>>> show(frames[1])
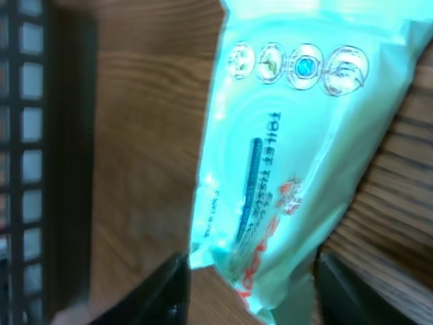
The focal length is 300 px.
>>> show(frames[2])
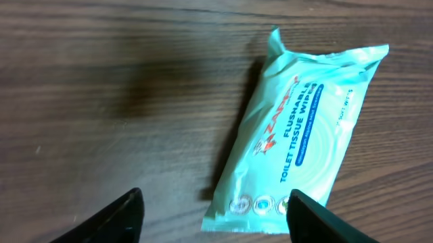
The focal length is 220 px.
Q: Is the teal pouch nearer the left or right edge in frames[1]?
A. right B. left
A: A. right
